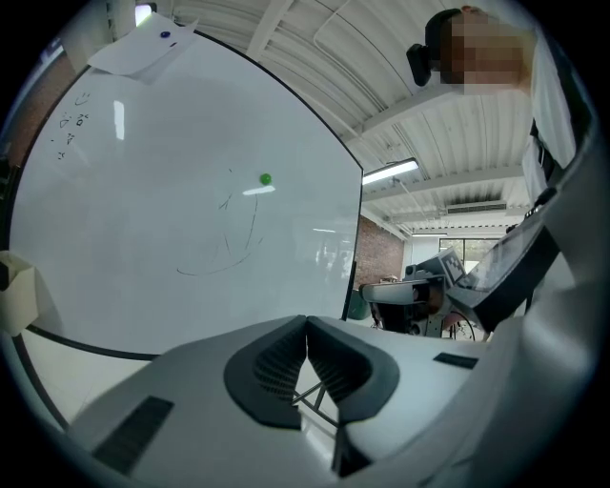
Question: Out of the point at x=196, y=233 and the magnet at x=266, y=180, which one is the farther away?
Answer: magnet at x=266, y=180

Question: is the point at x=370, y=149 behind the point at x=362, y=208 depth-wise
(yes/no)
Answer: no

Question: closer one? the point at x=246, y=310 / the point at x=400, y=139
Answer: point at x=246, y=310

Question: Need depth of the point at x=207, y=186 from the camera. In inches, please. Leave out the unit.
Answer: 11

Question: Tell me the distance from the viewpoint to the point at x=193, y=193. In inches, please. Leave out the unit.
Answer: 10

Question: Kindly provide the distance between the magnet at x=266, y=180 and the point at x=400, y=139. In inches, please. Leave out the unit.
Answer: 93

